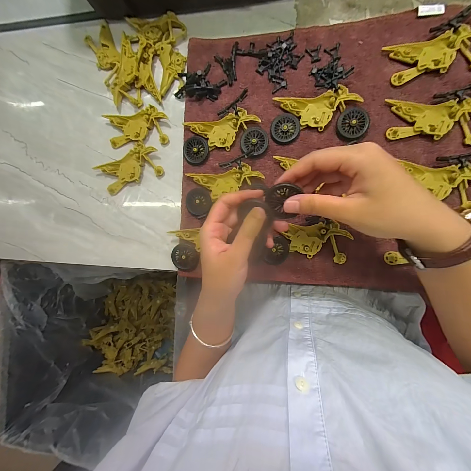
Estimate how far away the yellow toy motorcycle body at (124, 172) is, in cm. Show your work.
Edges: (95, 169), (153, 147)
Physical size ≈ 9.4 cm
Size in pixels = √((153 - 95)² + (169 - 147)²) = 62 px
Focal length ≈ 220 px
Distance = focal length × physical size / size in pixels = 220 × 9.4 / 62 = 33.4 cm
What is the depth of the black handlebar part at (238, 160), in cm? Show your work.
Edges: (219, 166), (254, 149)
Physical size ≈ 5.3 cm
Size in pixels = √((254 - 219)² + (166 - 149)²) = 39 px
Distance = focal length × physical size / size in pixels = 220 × 5.3 / 39 = 29.9 cm
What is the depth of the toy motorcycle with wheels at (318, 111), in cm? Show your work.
Edges: (273, 98), (363, 101)
Physical size ≈ 11.7 cm
Size in pixels = √((363 - 273)² + (101 - 98)²) = 90 px
Distance = focal length × physical size / size in pixels = 220 × 11.7 / 90 = 28.6 cm
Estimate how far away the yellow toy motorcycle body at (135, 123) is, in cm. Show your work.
Edges: (104, 118), (164, 113)
Physical size ≈ 9.1 cm
Size in pixels = √((164 - 104)² + (118 - 113)²) = 60 px
Distance = focal length × physical size / size in pixels = 220 × 9.1 / 60 = 33.4 cm
